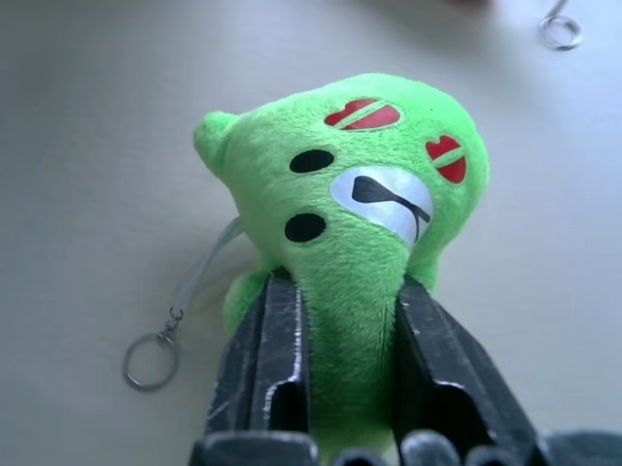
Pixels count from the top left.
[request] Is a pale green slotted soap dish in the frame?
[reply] no
[request] Estimate the camera's range to the lime-green plush toy near (361,183).
[reply] Relative to the camera, the lime-green plush toy near (361,183) sits at a depth of 86 millimeters.
